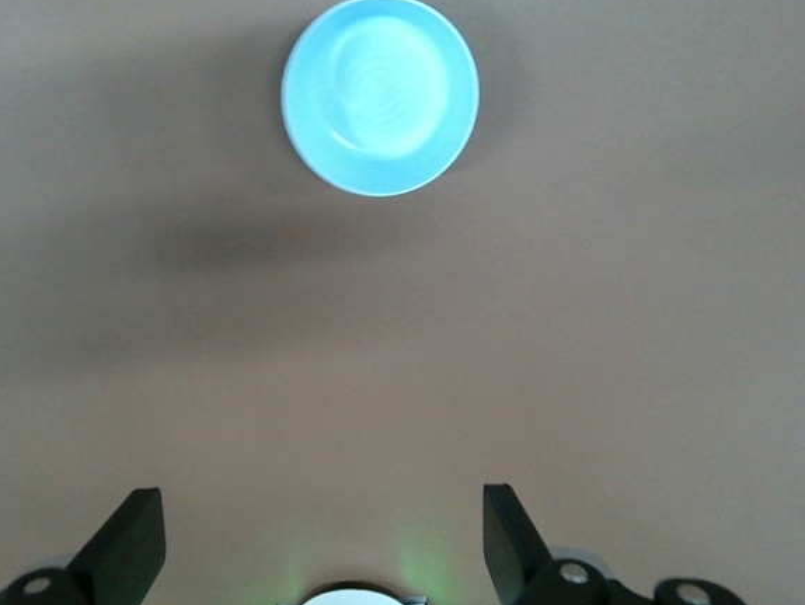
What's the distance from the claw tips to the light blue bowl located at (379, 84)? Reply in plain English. The light blue bowl sits 29.1 centimetres from the gripper's fingertips.
